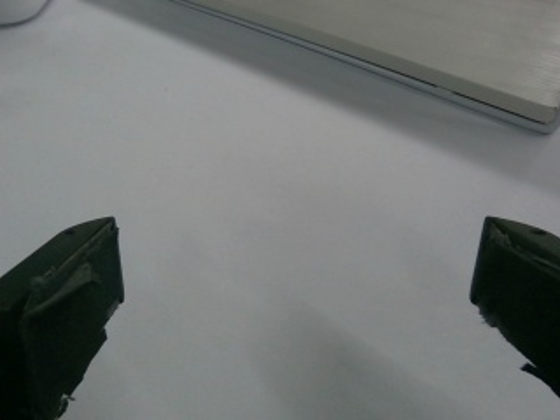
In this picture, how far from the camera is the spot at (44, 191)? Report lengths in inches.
approximately 7.5in

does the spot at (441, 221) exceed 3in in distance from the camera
yes

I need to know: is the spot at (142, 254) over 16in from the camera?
no

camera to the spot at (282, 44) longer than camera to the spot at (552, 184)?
yes

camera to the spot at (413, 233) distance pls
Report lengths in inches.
approximately 6.7in

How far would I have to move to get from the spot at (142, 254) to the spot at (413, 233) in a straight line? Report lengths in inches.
approximately 4.7in

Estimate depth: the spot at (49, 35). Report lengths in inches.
approximately 11.5in

